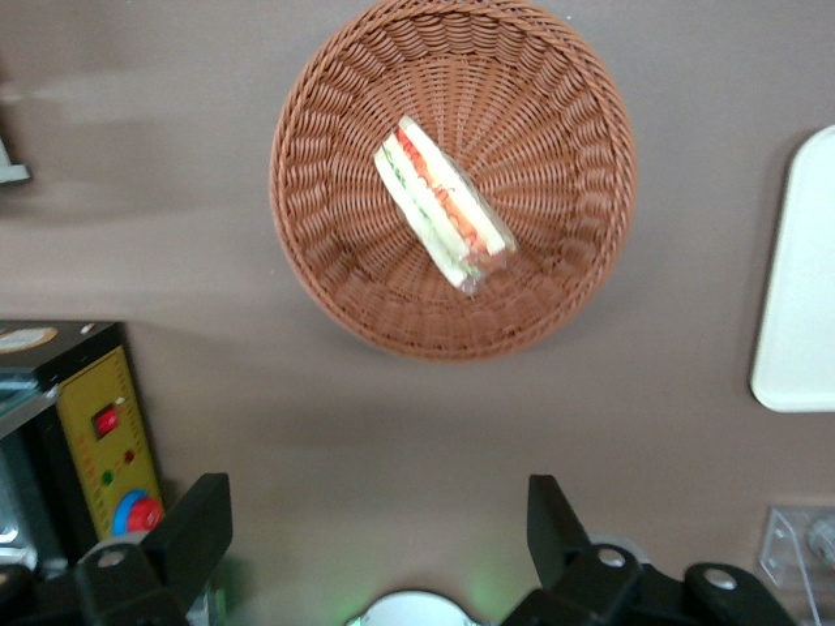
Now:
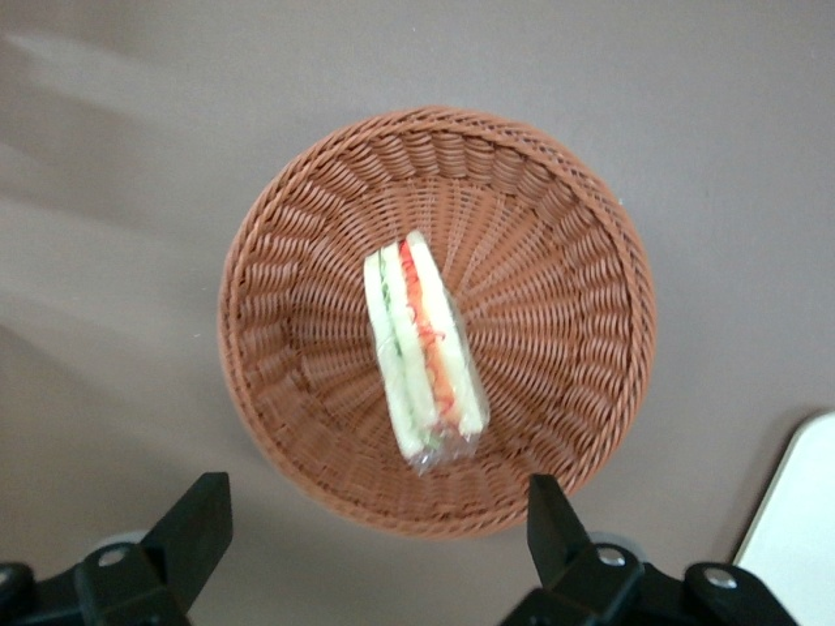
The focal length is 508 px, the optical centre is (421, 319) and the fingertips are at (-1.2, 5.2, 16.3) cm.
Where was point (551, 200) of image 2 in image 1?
[504, 42]
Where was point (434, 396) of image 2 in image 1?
[461, 235]
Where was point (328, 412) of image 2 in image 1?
[393, 291]
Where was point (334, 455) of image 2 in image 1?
[410, 321]
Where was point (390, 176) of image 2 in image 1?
[367, 80]
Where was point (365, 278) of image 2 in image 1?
[379, 171]
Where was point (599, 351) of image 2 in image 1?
[590, 157]
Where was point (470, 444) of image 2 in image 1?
[500, 258]
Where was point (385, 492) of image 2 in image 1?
[459, 334]
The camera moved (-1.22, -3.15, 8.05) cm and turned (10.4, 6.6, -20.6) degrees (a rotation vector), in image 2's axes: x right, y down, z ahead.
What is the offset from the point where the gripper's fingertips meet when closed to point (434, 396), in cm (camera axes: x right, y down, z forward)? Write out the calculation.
Same point in image 1: (461, 235)
Lens distortion: small
With the camera's turn undone = (461, 235) rotated by (-10.4, -6.6, 20.6) degrees = (414, 335)
Disparity in y = 335 − 396 = -61 px
Pixels from centre = 335 − 319 = 16 px
Depth = (focal length × move down − pixels from centre × move ahead) / disparity = (508 × (-3.15) − 16 × 8.05) / (-61) = (-1600.2 − 128.8) / (-61) = -1729 / (-61) = 28.3 cm
Right of the camera = (x − centre x) × depth / focal length = (434 − 421) × 28.3 / 508 = 0.7 cm
Down from the camera = (y − centre y) × depth / focal length = (396 − 319) × 28.3 / 508 = 4.3 cm
From the fingertips = (right, down, depth) − fingertips = (0.7, 4.3, 28.3) − (-1.2, 5.2, 16.3) = (1.9, -0.9, 12.0) cm
Between the fingers? no
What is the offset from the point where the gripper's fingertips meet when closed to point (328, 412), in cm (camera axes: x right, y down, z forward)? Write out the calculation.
Same point in image 1: (393, 291)
Lens distortion: small
With the camera's turn undone = (393, 291) rotated by (-10.4, -6.6, 20.6) degrees = (330, 363)
Disparity in y = 363 − 412 = -49 px
Pixels from centre = 363 − 319 = 44 px
Depth = (focal length × move down − pixels from centre × move ahead) / disparity = (508 × (-3.15) − 44 × 8.05) / (-49) = (-1600.2 − 354.2) / (-49) = -1954.4 / (-49) = 39.9 cm
Right of the camera = (x − centre x) × depth / focal length = (328 − 421) × 39.9 / 508 = -7.3 cm
Down from the camera = (y − centre y) × depth / focal length = (412 − 319) × 39.9 / 508 = 7.3 cm
From the fingertips = (right, down, depth) − fingertips = (-7.3, 7.3, 39.9) − (-1.2, 5.2, 16.3) = (-6.1, 2.1, 23.6) cm
Between the fingers? no
